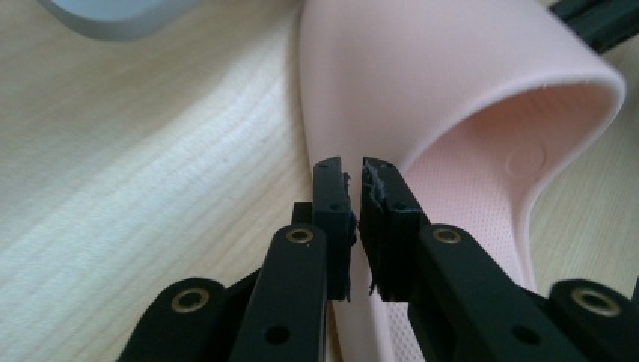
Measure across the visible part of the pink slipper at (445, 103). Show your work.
Physical span ≈ 13.8 cm
Edges: (301, 35), (569, 163)
Apparent span = √((569 - 301)² + (163 - 35)²) = 297 px
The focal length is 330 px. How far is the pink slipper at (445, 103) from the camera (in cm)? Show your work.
Depth = focal length × physical span / apparent span = 330 × 13.8 / 297 = 15.3 cm
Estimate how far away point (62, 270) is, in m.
0.110
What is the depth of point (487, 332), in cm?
4.8
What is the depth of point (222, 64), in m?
0.147
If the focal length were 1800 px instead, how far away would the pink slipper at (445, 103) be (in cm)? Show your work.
Depth = focal length × physical span / apparent span = 1800 × 13.8 / 297 = 83.6 cm
